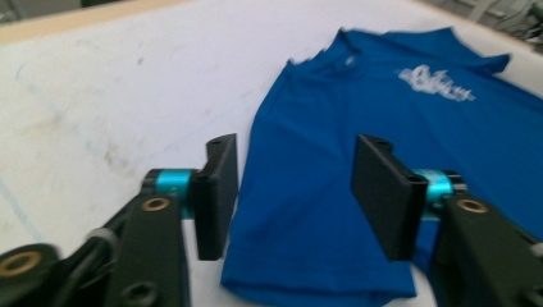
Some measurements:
1. I want to know how far the surface at (x=73, y=99) is from the camera.
0.24 m
2. I want to know how far the surface at (x=304, y=250) is from the camera.
0.18 m
3. I want to know how far the surface at (x=361, y=291) is from the camera.
0.17 m
4. I want to know how far the surface at (x=406, y=234) is from the camera.
0.08 m
5. I want to know how far the surface at (x=170, y=294) is from the camera.
0.05 m
6. I want to know how far the surface at (x=487, y=44) is from the camera.
0.47 m
7. Let me check the distance from the surface at (x=361, y=291) to the surface at (x=453, y=200).
0.12 m
